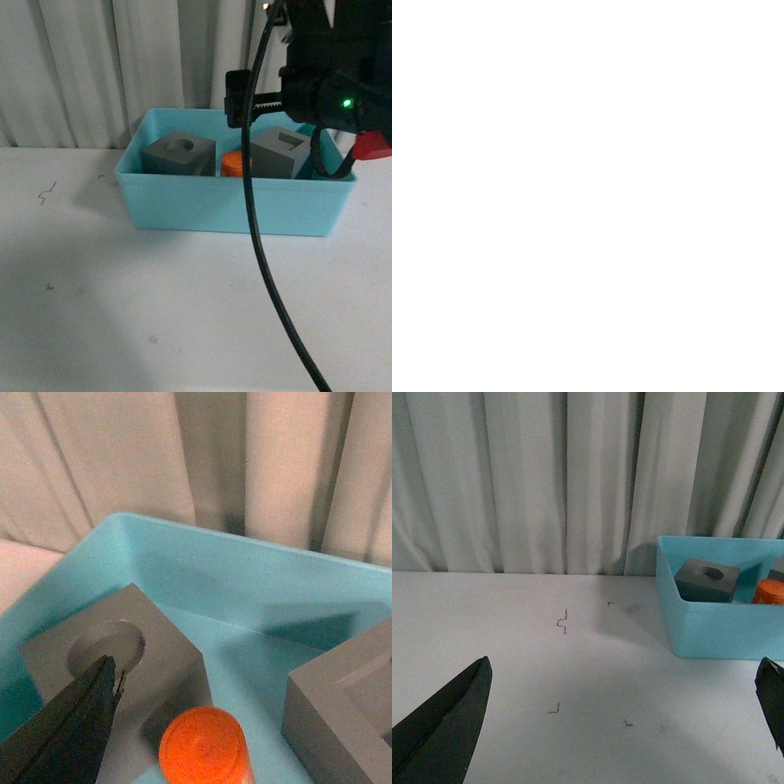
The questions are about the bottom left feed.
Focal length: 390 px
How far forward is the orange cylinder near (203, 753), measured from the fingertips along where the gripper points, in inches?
about 2 inches
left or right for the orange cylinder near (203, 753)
left
